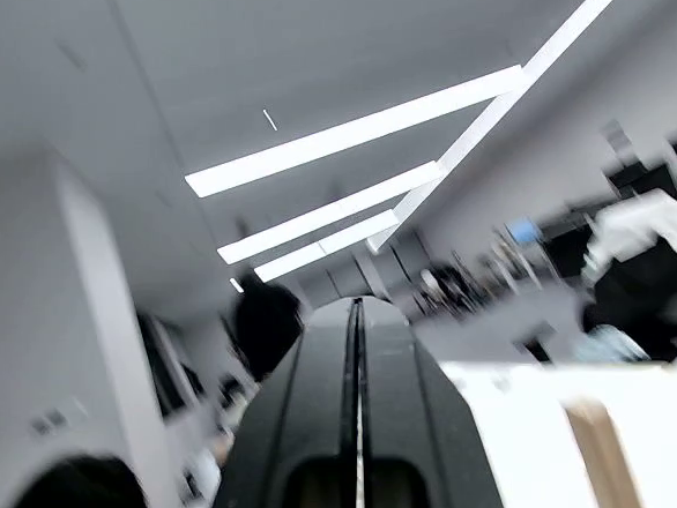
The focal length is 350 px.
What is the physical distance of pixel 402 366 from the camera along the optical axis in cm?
6.5

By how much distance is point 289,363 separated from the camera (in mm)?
68

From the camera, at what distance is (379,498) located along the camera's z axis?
0.162 feet

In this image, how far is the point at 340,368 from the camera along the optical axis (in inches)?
2.61

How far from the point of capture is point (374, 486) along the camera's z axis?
50mm

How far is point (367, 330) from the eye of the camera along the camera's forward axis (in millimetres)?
74
